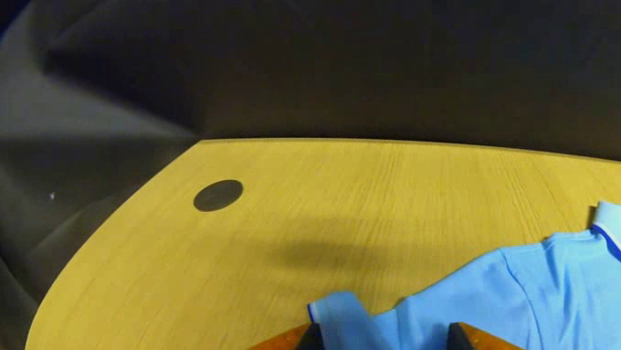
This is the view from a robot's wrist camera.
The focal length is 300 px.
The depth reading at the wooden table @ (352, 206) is 230 mm.
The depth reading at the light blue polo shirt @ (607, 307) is 89 mm.
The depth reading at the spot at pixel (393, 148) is 307 mm.
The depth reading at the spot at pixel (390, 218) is 210 mm.
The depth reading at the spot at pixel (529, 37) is 170 mm.
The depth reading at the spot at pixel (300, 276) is 177 mm.
